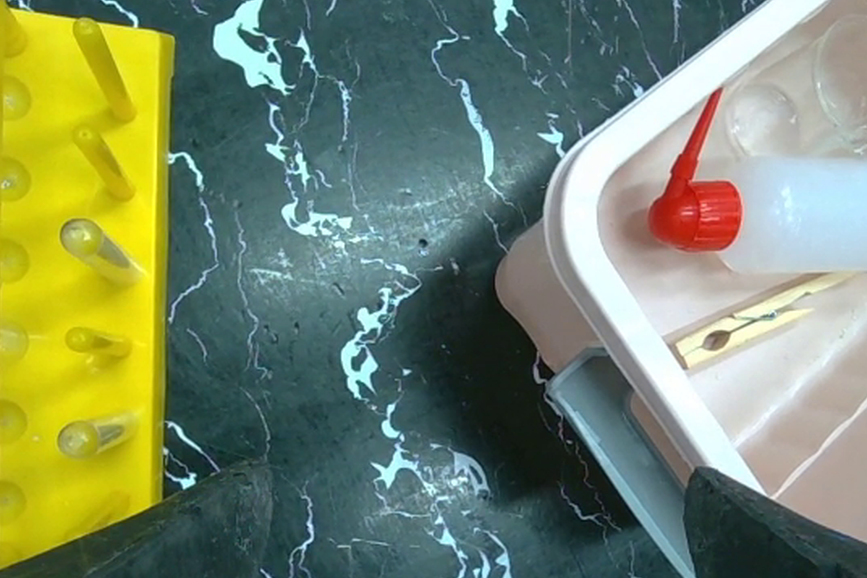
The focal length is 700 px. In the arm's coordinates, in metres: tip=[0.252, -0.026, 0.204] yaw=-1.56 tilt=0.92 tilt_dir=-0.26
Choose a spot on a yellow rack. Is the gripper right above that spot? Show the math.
Yellow rack: pixel (55, 402)
Where the gripper would land: (350, 429)
Error right in the picture: about -0.119 m
Error up in the picture: about 0.013 m
Picture right, in the arm's axes = (cos(yaw), sin(yaw)) = (cos(-1.56), sin(-1.56)) = (0.011, -1.000)
Picture up, in the arm's axes = (-sin(yaw), cos(yaw)) = (1.000, 0.011)
Move = error right * picture right + error up * picture up = -0.119 * (0.011, -1.000) + 0.013 * (1.000, 0.011) = (0.012, 0.119) m
Goal = tip + move = (0.252, -0.026) + (0.012, 0.119) = (0.264, 0.093) m
Length of the move = sqrt(0.012^2 + 0.119^2) = 0.120 m
Lined up (within 0.02 m)? 0.120 >= 0.02, so no
